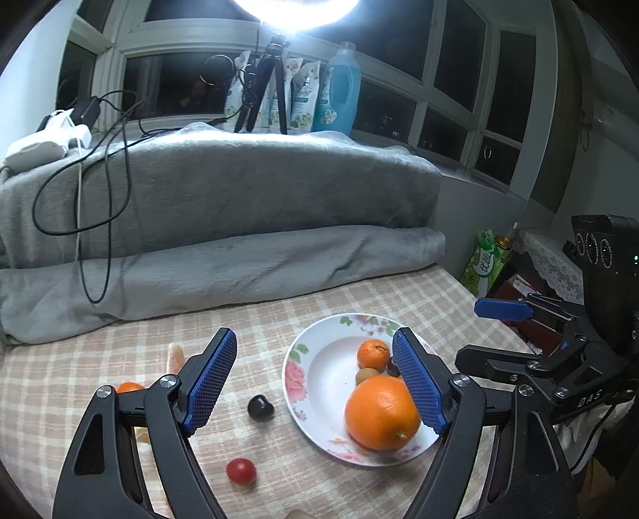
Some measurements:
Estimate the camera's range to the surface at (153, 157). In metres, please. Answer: 0.208 metres
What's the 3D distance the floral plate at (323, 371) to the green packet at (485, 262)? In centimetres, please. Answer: 69.4 centimetres
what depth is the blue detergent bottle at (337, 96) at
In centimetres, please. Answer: 56.1 centimetres
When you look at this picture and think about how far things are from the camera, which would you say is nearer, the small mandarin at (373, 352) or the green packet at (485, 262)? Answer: The small mandarin
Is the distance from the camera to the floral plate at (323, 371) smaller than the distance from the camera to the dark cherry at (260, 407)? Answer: Nope
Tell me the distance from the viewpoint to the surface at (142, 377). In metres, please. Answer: 0.191 metres
